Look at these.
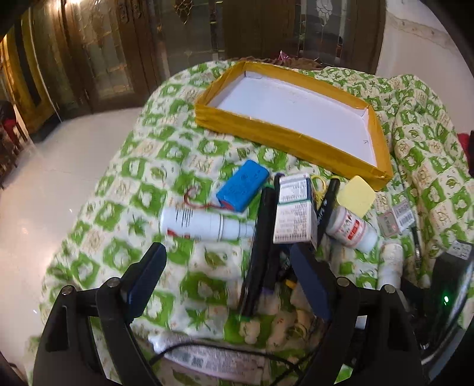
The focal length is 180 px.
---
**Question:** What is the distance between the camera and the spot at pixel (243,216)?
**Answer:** About 20.0 cm

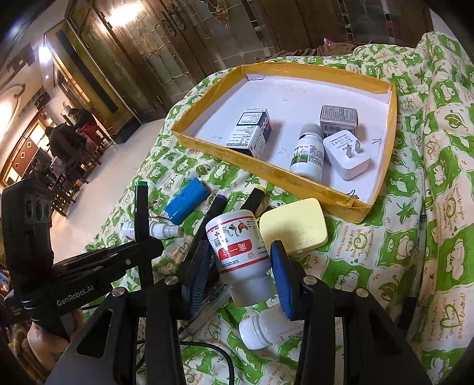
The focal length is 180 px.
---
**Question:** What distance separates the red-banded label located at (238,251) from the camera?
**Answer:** About 10.3 cm

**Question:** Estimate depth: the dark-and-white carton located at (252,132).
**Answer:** About 20.8 cm

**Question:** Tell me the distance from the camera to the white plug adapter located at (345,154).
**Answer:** About 15.8 cm

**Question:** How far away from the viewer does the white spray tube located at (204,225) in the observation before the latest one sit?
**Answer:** About 16.9 cm

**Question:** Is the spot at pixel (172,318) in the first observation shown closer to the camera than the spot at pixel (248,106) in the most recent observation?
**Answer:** Yep

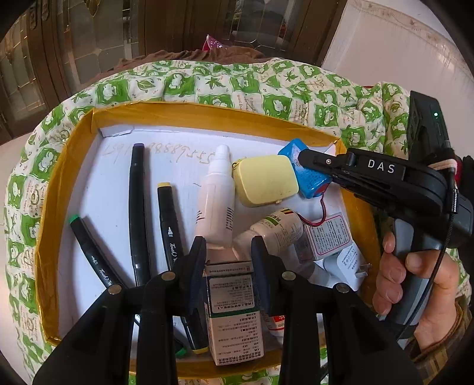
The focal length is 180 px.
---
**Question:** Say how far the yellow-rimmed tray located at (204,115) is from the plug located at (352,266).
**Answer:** About 21.9 cm

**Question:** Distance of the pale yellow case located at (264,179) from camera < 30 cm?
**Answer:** Yep

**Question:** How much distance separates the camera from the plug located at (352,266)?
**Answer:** About 14.2 cm

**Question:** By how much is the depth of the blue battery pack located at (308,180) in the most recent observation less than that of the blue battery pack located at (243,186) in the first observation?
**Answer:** 3.3 cm

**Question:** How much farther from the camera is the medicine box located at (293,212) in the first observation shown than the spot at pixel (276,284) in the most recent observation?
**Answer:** 8.5 cm

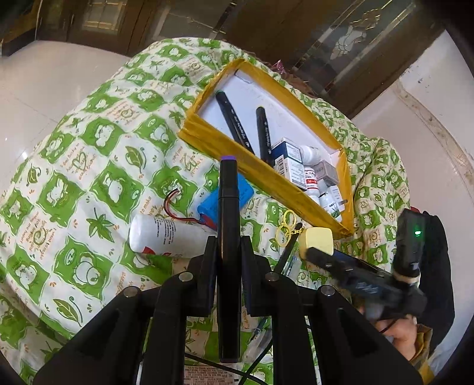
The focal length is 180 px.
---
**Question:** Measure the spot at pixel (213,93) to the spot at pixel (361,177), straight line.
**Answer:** About 38.8 cm

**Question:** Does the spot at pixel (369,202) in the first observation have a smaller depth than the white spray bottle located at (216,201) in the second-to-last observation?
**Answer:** Nope

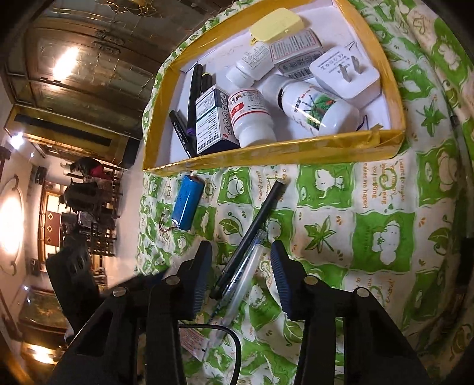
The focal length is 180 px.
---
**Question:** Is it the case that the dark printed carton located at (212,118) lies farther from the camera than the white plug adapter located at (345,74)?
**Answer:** Yep

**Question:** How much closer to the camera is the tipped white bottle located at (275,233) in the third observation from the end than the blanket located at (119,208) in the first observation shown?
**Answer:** 6.8 cm

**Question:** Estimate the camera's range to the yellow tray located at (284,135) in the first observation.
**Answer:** About 21.8 cm

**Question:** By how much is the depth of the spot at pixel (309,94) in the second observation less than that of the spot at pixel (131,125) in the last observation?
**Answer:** 169.6 cm

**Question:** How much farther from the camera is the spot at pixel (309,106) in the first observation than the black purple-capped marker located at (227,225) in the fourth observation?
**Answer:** 19.9 cm

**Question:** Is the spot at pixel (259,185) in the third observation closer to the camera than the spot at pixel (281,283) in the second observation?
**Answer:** Nope

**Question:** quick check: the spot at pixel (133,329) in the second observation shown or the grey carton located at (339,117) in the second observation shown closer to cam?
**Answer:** The spot at pixel (133,329) in the second observation shown

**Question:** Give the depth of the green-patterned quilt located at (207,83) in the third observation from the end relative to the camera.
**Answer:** About 20.2 cm

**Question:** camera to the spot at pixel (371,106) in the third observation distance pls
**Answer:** About 19.2 cm

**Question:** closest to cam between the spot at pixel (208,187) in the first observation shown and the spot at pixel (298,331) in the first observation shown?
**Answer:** The spot at pixel (298,331) in the first observation shown

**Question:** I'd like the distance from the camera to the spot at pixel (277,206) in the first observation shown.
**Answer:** About 17.3 cm

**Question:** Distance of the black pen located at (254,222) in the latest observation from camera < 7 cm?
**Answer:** Nope

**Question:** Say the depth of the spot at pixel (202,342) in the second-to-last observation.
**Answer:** About 12.0 cm

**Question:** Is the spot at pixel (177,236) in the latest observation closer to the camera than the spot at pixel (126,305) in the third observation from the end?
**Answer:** Nope

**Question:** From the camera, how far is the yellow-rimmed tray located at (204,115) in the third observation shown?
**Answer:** About 17.8 cm

